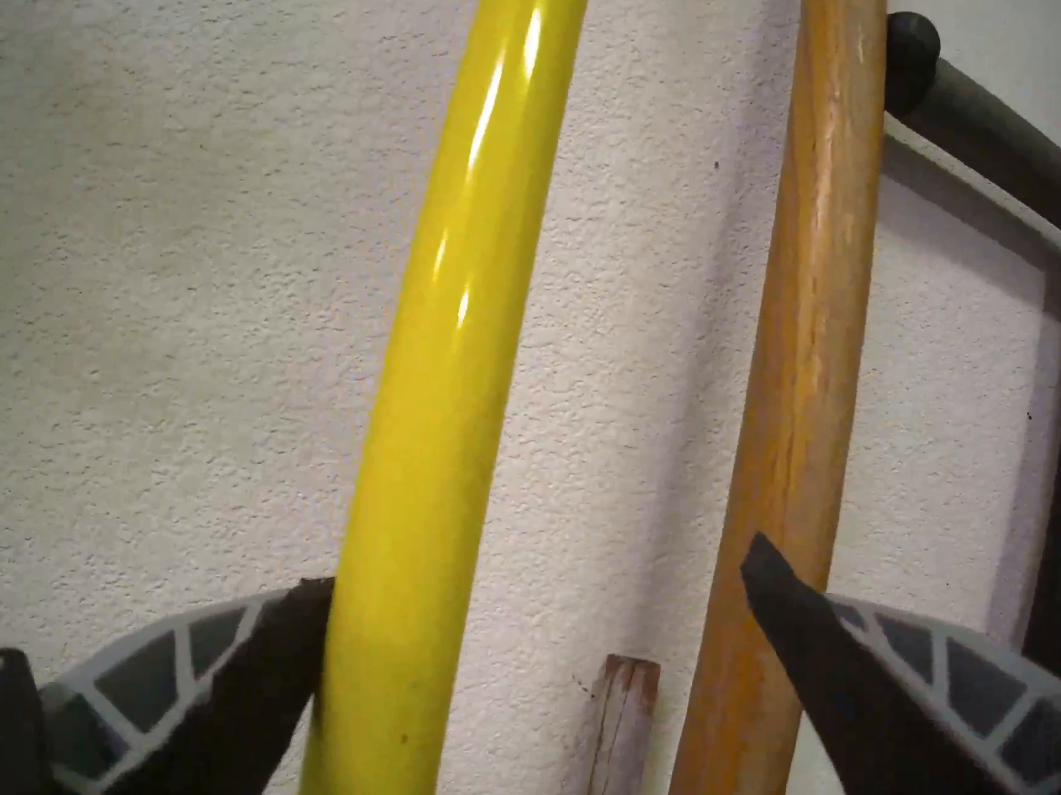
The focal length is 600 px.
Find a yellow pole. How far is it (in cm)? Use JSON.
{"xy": [464, 248], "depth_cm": 9.8}
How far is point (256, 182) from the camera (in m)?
0.21
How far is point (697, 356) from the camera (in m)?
0.25
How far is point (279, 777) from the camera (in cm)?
20.3
